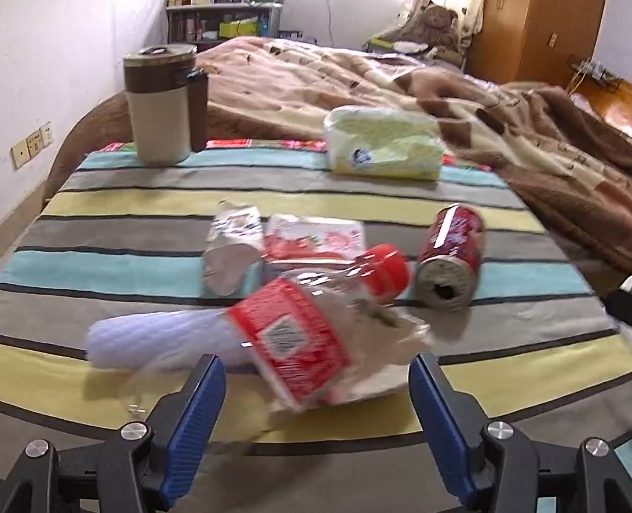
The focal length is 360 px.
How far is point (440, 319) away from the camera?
248mm

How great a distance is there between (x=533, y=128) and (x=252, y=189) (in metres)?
1.038

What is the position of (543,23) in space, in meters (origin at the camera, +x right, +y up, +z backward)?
(1.301, 1.362, -1.411)

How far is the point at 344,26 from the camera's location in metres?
2.231

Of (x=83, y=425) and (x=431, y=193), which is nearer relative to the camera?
(x=83, y=425)

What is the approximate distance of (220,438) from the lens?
0.545ft

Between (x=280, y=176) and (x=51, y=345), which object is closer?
(x=51, y=345)

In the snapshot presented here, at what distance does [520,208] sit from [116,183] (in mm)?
491

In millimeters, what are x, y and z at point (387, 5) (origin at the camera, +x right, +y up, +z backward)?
(517, 1848, -2107)

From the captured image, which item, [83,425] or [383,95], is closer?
[83,425]

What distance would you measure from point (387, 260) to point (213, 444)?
0.438 feet

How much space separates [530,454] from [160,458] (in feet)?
0.276

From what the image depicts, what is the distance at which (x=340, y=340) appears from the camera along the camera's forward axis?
146 millimetres

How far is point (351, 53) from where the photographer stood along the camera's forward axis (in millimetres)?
1289

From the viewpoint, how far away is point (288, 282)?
0.526ft

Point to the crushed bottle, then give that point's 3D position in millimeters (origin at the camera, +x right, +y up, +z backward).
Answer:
(318, 324), at (1, -28, -144)

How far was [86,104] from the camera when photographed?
49.98 inches

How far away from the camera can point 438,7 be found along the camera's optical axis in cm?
196.9
